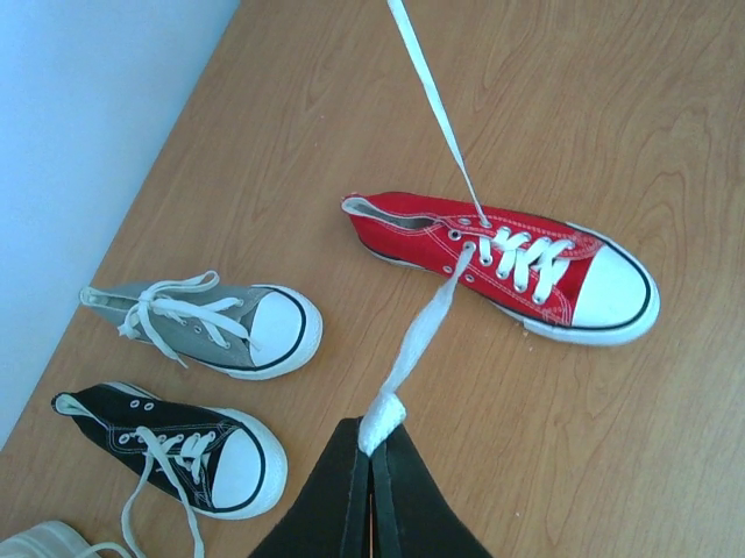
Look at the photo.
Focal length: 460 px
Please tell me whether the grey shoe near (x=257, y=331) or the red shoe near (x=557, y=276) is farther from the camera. the grey shoe
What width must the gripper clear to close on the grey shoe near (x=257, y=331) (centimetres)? 8.8 centimetres
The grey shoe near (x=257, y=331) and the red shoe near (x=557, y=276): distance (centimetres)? 25.4 centimetres
